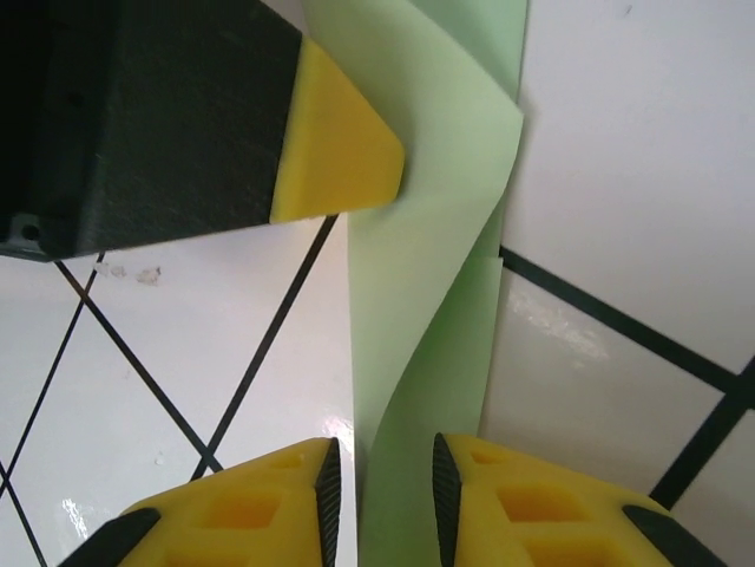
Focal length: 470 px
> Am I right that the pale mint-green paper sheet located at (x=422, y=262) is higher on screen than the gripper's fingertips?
yes
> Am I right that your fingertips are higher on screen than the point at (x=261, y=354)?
no
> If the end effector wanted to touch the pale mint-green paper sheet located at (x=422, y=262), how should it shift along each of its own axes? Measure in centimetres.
right 0.9cm, up 2.6cm and forward 3.8cm
